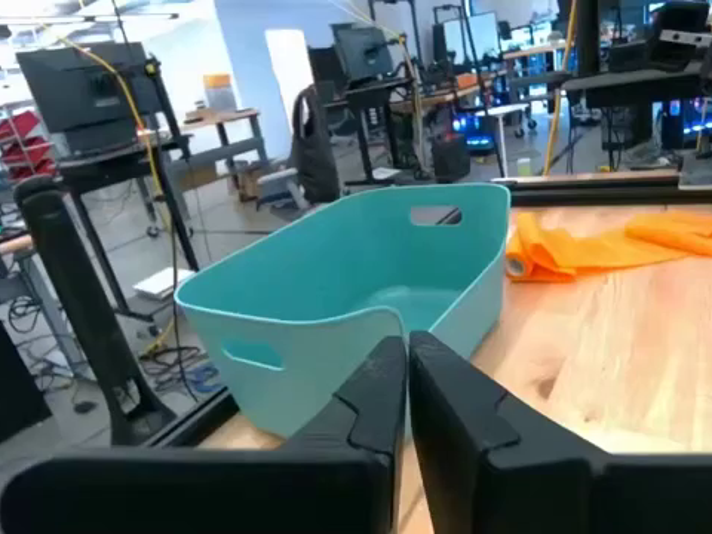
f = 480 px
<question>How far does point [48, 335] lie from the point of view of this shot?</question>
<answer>2.43 meters from the camera.</answer>
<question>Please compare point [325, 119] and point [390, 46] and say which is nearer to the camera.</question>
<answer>It's point [325, 119].</answer>
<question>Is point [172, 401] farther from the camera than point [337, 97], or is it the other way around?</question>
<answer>Point [337, 97] is further away.</answer>
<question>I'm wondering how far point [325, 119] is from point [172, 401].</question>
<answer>They're about 1.89 meters apart.</answer>
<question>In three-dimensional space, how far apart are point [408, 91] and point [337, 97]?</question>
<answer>Roughly 0.66 meters.</answer>
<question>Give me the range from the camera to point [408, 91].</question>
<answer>Estimated at 4.47 meters.</answer>
